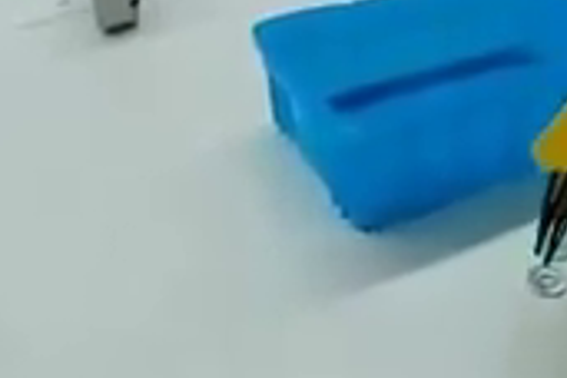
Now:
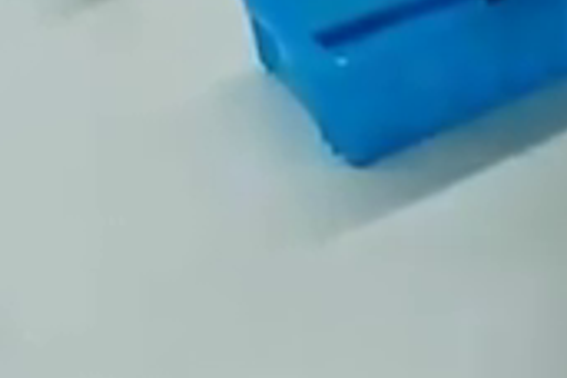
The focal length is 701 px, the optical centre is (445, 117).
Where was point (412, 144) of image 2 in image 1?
[420, 213]
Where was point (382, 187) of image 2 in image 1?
[388, 253]
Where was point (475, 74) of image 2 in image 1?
[486, 150]
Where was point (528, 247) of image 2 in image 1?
[528, 320]
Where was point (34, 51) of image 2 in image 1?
[49, 86]
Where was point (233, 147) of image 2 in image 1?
[244, 202]
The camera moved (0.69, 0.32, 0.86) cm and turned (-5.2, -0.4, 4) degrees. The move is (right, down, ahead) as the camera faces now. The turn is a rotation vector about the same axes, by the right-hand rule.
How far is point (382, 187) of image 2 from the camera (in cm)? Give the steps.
In image 1: (388, 253)
Lens distortion: small
Without the rotation = (388, 253) rotated by (5.2, 0.4, -4) degrees = (401, 191)
Parallax in x = 401 - 382 = 19 px
Pixels from centre = 401 - 445 = -44 px
Depth = (focal length * move right - pixels from centre * move ahead) / parallax = (701 * 0.69 - (-44) * 0.86) / 19 = (483.69 - (-37.84)) / 19 = 521.53 / 19 = 27.4 cm
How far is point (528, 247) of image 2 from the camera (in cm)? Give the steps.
In image 1: (528, 320)
Lens distortion: too large to triangulate
Depth ~ 24.5 cm
